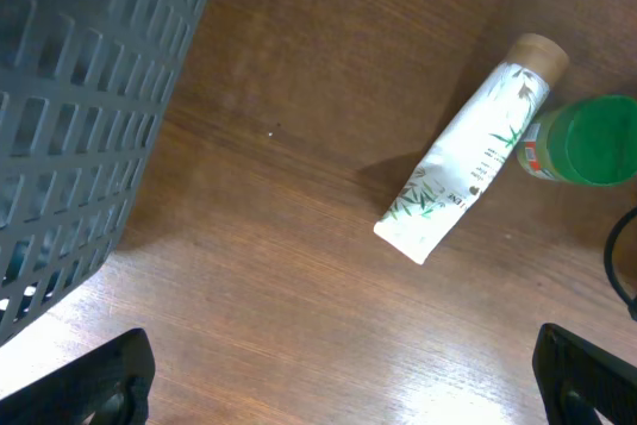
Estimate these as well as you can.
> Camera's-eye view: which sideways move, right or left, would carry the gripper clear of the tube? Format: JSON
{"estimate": "left"}
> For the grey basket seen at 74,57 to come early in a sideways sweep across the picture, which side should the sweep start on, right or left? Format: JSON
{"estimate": "left"}
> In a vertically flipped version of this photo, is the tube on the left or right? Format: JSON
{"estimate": "right"}
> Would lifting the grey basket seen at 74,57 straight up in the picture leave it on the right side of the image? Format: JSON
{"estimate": "no"}
